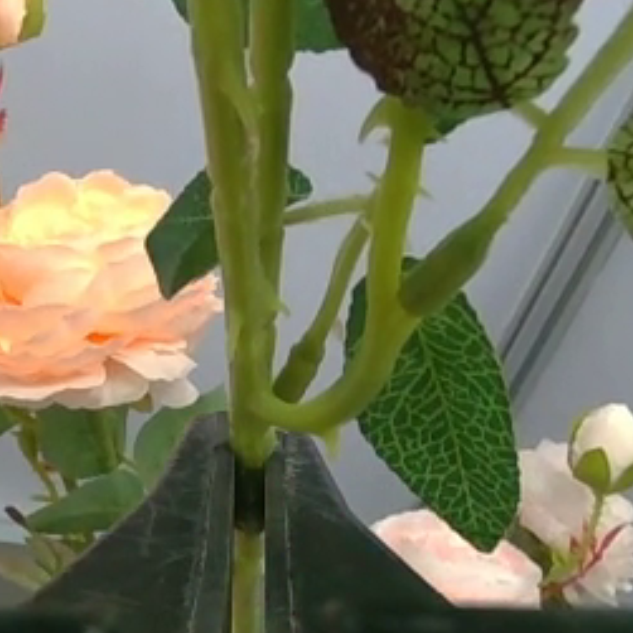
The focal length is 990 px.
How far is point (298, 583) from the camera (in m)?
0.09
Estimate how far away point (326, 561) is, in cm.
9.1
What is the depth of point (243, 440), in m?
0.13
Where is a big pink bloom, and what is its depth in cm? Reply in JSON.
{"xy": [54, 316], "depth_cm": 24.3}
